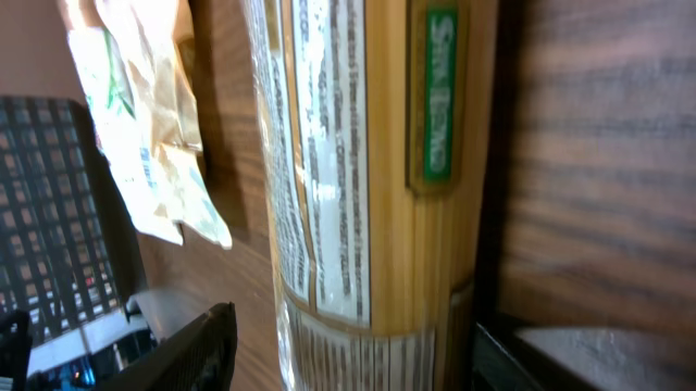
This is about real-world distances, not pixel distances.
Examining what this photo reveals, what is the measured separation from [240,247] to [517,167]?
0.579 feet

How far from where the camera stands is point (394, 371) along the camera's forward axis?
7.4 cm

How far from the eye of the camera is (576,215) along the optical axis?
0.230ft

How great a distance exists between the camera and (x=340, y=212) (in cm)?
6.6

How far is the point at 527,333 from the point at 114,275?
2.109ft

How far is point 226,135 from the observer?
7.76 inches

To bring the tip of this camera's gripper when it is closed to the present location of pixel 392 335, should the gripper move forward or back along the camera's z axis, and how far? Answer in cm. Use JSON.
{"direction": "back", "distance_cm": 2.3}

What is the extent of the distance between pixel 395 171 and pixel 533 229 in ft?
0.126

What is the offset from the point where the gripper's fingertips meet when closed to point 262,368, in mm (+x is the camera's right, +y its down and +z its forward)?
(-54, 81, 138)

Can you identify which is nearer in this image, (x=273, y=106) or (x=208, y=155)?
(x=273, y=106)

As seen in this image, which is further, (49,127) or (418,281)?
(49,127)

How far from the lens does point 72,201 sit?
1.692 feet

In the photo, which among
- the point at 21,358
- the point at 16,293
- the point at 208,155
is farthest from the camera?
the point at 16,293

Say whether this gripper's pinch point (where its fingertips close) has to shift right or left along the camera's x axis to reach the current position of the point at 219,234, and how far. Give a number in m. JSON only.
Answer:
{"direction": "left", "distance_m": 0.073}

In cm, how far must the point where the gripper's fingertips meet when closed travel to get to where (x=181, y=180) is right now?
14.2

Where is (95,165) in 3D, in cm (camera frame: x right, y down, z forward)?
(-38.2, -4.3, 53.4)

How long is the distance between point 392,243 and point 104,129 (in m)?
0.308

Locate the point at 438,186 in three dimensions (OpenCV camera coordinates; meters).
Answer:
(0.017, -0.001, 0.064)

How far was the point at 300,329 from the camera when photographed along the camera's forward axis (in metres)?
0.085

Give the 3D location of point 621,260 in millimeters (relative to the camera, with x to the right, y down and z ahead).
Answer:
(52, 12, 66)

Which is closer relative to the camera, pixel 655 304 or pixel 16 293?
pixel 655 304

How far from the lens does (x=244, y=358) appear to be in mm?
260

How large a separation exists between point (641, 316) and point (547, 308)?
0.017m

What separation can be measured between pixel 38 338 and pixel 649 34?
27.57 inches

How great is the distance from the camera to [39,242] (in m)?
0.493

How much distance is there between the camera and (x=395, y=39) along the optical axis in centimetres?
5.5

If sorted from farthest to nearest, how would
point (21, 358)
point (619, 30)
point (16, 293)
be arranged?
point (16, 293), point (21, 358), point (619, 30)
